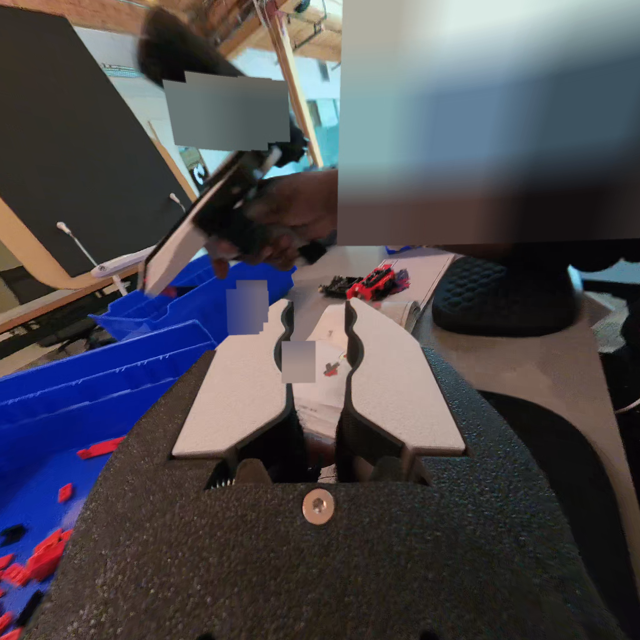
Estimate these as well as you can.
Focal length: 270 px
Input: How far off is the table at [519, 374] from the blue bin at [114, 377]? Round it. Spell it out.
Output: thirty-seven centimetres
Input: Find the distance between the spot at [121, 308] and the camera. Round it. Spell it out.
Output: forty-seven centimetres
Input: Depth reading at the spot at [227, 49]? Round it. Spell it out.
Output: four hundred thirty-two centimetres
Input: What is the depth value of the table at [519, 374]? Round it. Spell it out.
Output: twenty-one centimetres
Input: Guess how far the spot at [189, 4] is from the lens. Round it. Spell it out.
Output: three hundred eighty-two centimetres
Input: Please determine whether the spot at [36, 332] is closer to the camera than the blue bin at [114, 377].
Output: no
